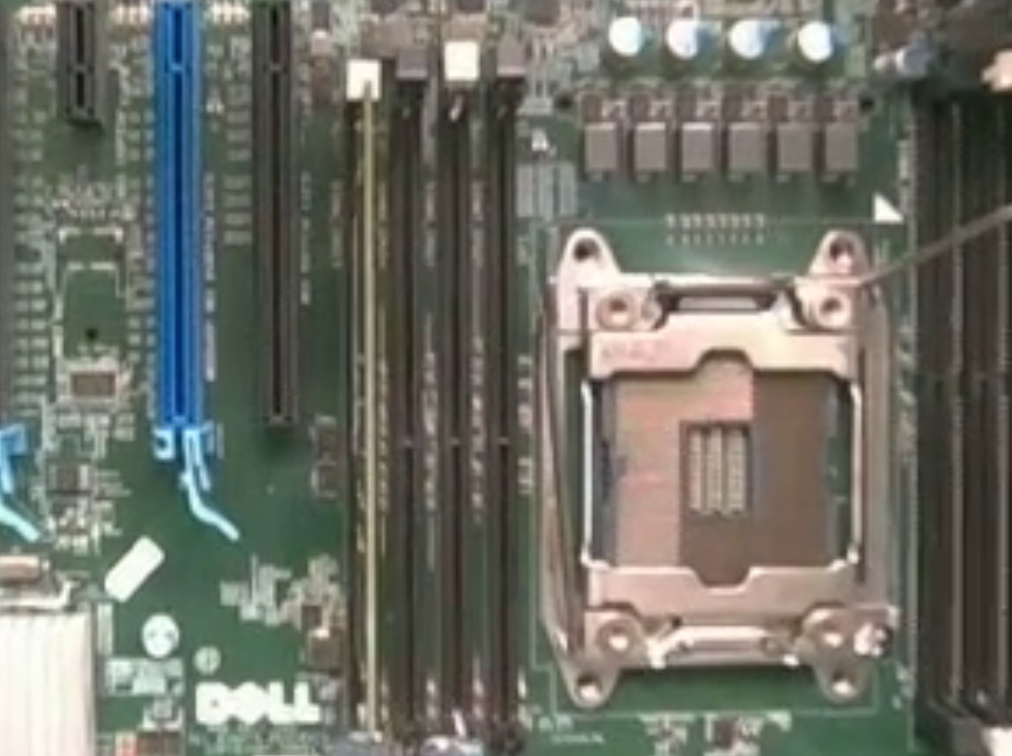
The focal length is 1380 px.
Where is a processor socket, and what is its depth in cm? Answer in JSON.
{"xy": [716, 439], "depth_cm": 29.7}
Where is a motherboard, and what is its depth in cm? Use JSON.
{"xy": [425, 306], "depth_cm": 29.6}
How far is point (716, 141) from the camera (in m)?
0.297
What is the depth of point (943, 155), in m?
0.296
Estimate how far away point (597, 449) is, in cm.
29.6
